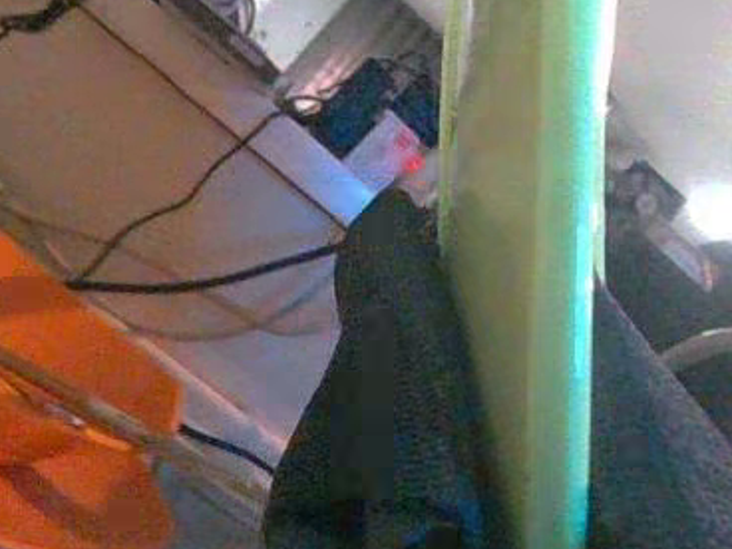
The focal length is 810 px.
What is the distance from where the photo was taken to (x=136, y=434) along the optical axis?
0.402 metres

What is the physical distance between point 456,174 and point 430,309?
0.013 meters

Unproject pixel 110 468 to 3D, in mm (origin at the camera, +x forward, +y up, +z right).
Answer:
(465, -109, -143)

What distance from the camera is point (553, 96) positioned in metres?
0.061

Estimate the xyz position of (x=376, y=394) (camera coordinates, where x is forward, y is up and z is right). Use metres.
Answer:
(0.066, -0.010, 0.001)

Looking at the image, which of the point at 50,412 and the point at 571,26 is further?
the point at 50,412

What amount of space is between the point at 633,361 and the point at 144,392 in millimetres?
436

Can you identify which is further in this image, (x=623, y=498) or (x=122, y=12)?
(x=122, y=12)

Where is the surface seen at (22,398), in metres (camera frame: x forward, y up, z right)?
(0.343, -0.052, -0.143)

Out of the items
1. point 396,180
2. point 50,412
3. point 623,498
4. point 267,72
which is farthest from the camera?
point 396,180

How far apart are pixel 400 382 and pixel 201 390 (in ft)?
1.857

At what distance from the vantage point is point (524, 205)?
0.206ft

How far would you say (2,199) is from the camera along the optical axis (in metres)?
0.563

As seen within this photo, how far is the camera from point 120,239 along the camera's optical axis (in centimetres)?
57.7

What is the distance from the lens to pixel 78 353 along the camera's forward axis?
47.9 cm

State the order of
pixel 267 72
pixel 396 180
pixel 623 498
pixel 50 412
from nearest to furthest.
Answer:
pixel 623 498
pixel 50 412
pixel 267 72
pixel 396 180

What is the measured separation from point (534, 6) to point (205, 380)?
0.577 meters

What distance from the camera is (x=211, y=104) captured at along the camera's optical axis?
0.569m

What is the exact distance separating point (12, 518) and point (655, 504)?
37.2 cm

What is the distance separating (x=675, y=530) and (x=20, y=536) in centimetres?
36.1

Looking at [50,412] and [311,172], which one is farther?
[311,172]

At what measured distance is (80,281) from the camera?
0.567 m

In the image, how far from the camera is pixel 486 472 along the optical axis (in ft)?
0.217
